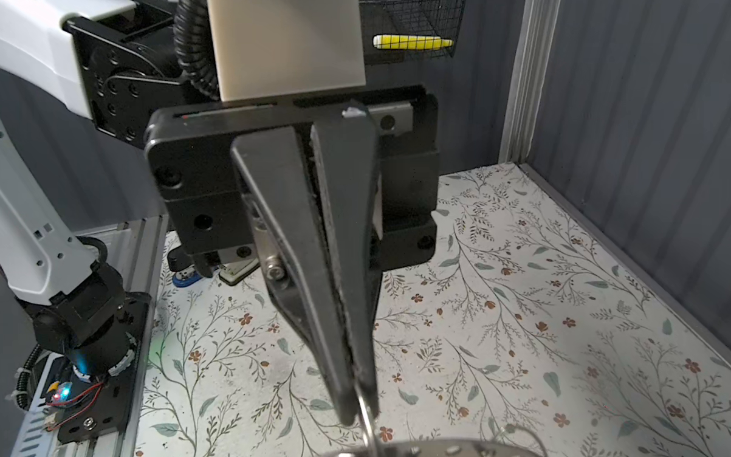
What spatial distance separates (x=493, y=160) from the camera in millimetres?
928

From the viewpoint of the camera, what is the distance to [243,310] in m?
0.606

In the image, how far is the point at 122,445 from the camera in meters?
0.474

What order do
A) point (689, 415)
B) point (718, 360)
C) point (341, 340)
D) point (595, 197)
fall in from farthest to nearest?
point (595, 197)
point (718, 360)
point (689, 415)
point (341, 340)

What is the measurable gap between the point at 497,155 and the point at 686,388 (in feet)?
1.873

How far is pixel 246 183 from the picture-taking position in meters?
0.127

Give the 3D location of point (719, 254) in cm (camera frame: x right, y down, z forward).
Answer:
(47.1, 3.3, 51.8)

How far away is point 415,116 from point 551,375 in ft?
1.468

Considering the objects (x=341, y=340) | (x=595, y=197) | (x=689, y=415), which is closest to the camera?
(x=341, y=340)

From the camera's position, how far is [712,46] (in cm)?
48.5

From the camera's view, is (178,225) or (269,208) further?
(178,225)

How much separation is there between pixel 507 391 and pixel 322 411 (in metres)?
0.222

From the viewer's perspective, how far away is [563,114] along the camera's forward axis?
0.768 metres

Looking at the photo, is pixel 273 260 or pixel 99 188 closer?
pixel 273 260

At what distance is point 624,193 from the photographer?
65.4 cm

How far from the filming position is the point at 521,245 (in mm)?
675

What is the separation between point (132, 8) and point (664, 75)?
24.86 inches

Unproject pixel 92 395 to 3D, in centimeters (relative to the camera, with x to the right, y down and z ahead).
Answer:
(-32.6, 18.9, 50.3)

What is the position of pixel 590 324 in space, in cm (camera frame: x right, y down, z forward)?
(31.1, 12.5, 54.4)

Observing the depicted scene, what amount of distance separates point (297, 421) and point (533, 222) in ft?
1.645

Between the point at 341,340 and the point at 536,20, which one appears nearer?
the point at 341,340

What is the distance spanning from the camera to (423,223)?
17.1 centimetres

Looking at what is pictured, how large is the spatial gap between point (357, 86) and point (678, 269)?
2.079 feet
